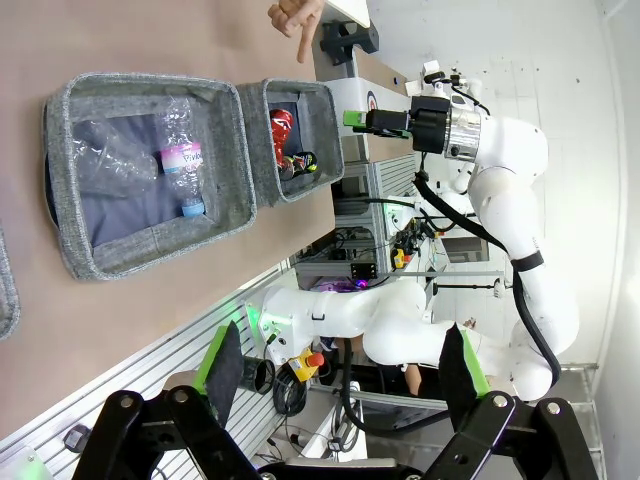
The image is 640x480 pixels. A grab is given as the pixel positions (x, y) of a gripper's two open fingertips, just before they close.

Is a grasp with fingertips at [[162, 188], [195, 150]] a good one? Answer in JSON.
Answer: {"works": true}

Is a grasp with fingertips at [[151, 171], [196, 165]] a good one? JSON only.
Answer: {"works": true}

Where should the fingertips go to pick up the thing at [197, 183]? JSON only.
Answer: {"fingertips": [[154, 178], [174, 125]]}

